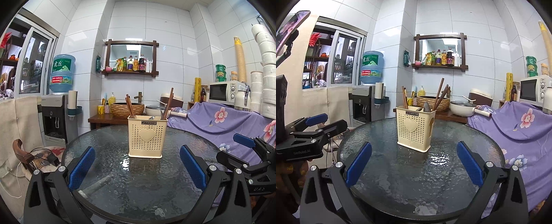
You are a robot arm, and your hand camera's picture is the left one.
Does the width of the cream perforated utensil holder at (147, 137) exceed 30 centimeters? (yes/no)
no
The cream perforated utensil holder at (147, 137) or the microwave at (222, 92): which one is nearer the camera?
The cream perforated utensil holder is closest.
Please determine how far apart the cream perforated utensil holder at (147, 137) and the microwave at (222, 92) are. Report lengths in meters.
Somewhere around 1.046 meters.
